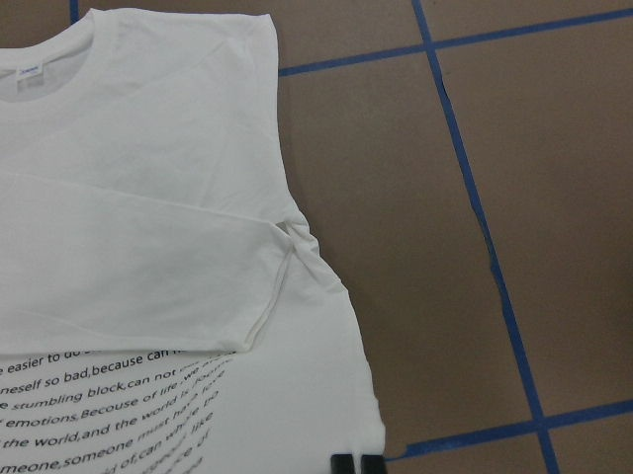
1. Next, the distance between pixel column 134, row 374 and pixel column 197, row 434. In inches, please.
3.5 in.
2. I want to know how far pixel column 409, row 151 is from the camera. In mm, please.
477 mm.
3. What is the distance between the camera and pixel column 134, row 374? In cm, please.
41.3 cm.
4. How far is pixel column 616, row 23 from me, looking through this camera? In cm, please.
51.6 cm.
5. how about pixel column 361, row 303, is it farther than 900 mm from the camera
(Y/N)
N.
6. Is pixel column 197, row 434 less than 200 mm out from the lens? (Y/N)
N.
